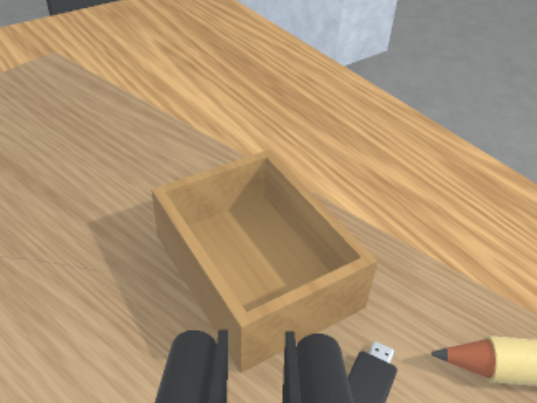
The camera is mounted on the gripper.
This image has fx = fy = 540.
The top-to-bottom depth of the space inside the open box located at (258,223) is 2.4 centimetres.
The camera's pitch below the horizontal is 43 degrees.
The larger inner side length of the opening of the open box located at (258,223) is 6.8 centimetres.
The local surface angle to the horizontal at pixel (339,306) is 90 degrees.
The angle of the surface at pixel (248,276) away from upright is 90 degrees.
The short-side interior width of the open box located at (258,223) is 4.9 centimetres.
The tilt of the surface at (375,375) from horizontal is 0 degrees.
